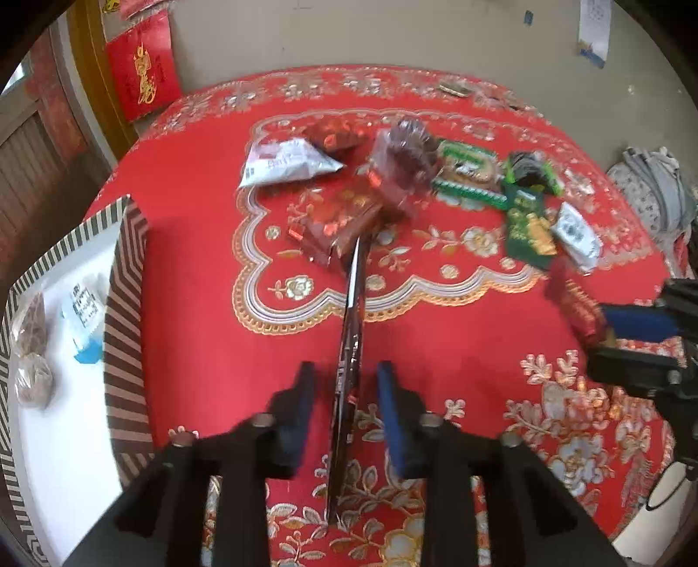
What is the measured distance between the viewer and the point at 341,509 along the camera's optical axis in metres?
0.096

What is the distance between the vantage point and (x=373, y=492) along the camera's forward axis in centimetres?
10.0

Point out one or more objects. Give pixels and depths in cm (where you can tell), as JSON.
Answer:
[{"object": "red packet", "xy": [576, 305]}, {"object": "long dark Nescafe stick packet", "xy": [349, 349], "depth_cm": 11.3}, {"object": "striped box", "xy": [127, 305], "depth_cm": 12.1}]

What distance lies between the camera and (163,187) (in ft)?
0.666

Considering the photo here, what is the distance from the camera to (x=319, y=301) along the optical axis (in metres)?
0.147

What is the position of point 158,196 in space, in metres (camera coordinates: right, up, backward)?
(-0.179, 0.098, -0.196)

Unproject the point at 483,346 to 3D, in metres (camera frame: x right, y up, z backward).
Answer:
(0.078, -0.027, -0.135)

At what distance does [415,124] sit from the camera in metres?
0.182

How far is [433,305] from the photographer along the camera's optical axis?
147 millimetres

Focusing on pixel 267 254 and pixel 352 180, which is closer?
pixel 267 254

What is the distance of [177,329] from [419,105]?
391mm

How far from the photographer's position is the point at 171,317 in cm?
14.0

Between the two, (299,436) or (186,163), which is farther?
(186,163)

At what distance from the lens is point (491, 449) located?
63 millimetres

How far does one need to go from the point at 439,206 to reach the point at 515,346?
11.5 cm

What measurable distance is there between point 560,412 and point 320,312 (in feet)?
0.529

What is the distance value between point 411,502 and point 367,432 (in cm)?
4.3

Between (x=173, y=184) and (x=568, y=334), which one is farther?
(x=173, y=184)
